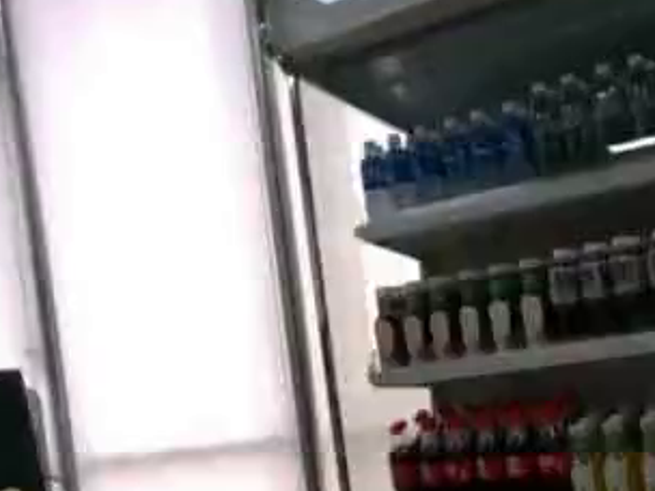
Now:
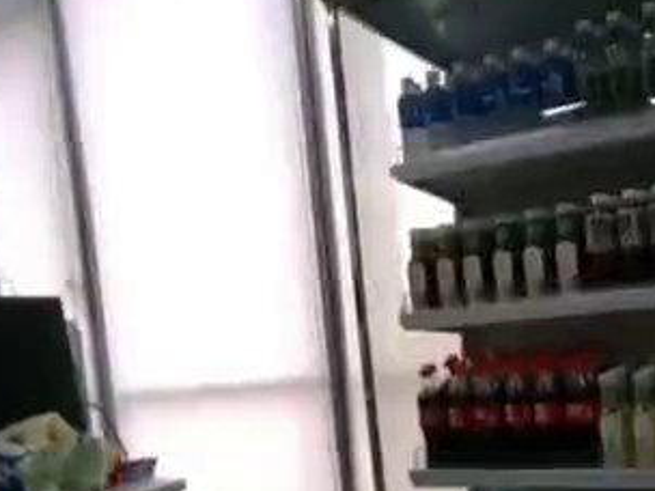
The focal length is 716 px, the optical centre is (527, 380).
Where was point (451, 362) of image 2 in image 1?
[421, 418]
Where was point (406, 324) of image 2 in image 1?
[375, 381]
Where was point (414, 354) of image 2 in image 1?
[384, 410]
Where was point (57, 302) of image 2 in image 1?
[16, 374]
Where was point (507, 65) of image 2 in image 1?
[467, 127]
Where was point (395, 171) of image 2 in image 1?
[360, 231]
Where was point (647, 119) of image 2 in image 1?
[605, 175]
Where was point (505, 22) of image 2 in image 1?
[462, 86]
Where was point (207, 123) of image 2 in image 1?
[170, 188]
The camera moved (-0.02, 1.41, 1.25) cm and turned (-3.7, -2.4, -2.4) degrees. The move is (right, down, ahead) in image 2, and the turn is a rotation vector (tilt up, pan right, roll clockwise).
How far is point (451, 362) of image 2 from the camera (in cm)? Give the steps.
In image 1: (421, 418)
Lens distortion: small
With the camera's turn undone = (421, 418) rotated by (3.7, 2.4, 2.4) degrees = (451, 368)
Disparity in y = 368 − 362 = 6 px, too small to triangulate
Depth by eye ≈ 172.3 cm
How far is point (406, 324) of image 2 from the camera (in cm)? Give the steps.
In image 1: (375, 381)
Lens distortion: small
With the camera's turn undone = (375, 381) rotated by (3.7, 2.4, 2.4) degrees = (407, 329)
Disparity in y = 329 − 324 = 5 px, too small to triangulate
Depth by eye ≈ 167.5 cm
